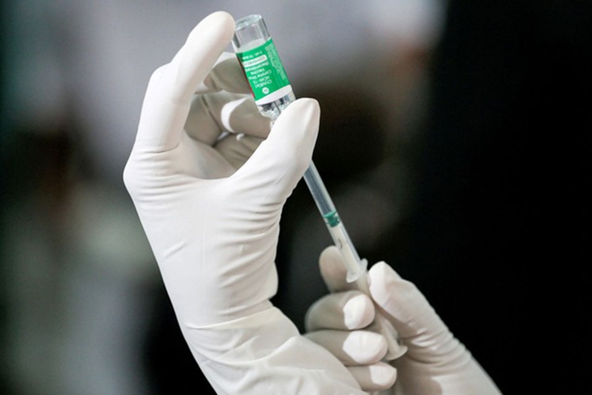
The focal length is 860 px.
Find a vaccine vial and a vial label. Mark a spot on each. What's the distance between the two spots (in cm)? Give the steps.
Vaccine vial: pixel (262, 66), depth ≈ 34.2 cm
Vial label: pixel (265, 73), depth ≈ 34.3 cm
Offset across the image ≈ 0.3 cm
Depth offset = 34.3 − 34.2 = 0.1 cm
Distance = √(offset across the image² + depth offset²) = √(0.3² + 0.1²) = 0.3 cm
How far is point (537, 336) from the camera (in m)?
0.479
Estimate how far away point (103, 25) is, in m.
0.405
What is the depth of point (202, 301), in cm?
35.2
